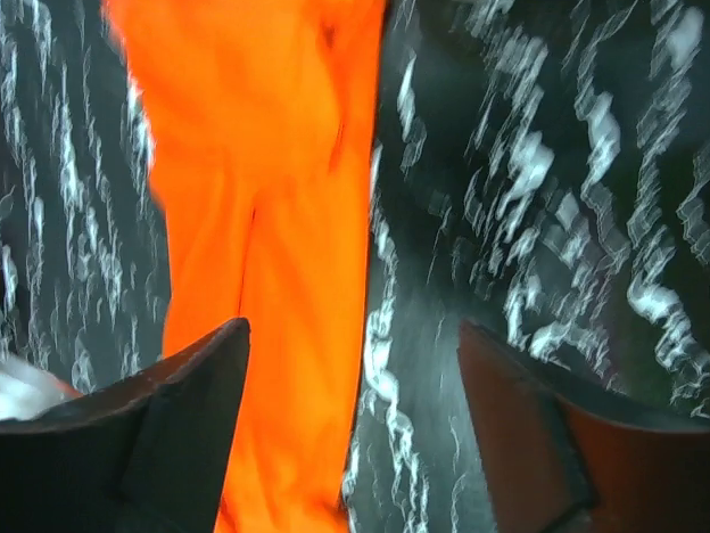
Comparing how far pixel (633,150) and pixel (191,248) are from the camera, the farther is pixel (191,248).
The camera is separated from pixel (321,248) by 39cm.
Of pixel (300,122) and pixel (150,302), the shallower in depth is pixel (300,122).
Pixel (633,150) lies at a distance from pixel (150,302) of about 45cm.
The nearer to the camera, of pixel (409,76) and pixel (16,437), is pixel (16,437).
